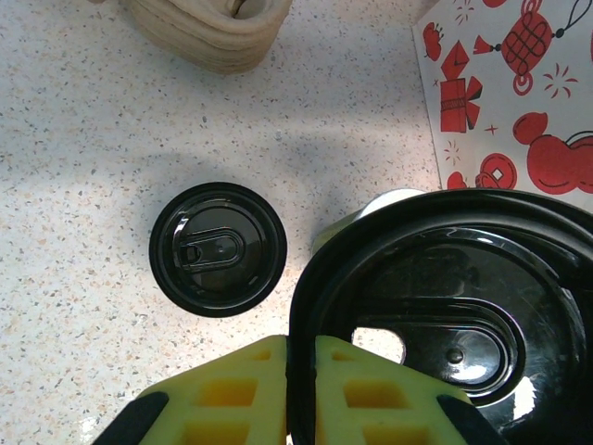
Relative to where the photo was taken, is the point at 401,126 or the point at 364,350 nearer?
the point at 364,350

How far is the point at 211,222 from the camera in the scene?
247mm

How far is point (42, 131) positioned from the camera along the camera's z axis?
26.6 centimetres

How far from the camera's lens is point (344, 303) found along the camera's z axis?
0.093 m

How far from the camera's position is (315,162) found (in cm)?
32.5

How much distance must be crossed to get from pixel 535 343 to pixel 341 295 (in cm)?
5.7

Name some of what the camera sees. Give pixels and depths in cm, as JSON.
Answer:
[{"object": "black lid", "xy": [445, 315], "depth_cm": 10.3}, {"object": "red-and-white bag", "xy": [519, 93], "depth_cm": 25.7}]

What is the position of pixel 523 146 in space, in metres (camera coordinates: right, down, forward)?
(0.167, -0.056, 0.264)

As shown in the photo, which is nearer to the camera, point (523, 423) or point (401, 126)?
point (523, 423)

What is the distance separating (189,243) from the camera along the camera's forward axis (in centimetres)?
24.6

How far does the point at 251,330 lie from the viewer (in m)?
0.296

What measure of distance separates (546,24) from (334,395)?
276 mm

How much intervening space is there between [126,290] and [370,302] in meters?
0.230

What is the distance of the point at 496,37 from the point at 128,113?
28.8 cm

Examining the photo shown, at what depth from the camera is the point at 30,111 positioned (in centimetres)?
26.5

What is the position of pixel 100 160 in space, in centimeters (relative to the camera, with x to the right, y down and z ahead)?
(-15.1, -4.7, 27.5)

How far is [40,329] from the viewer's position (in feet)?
0.835

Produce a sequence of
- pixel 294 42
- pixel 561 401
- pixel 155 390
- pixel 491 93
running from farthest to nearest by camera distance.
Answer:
pixel 294 42
pixel 491 93
pixel 561 401
pixel 155 390
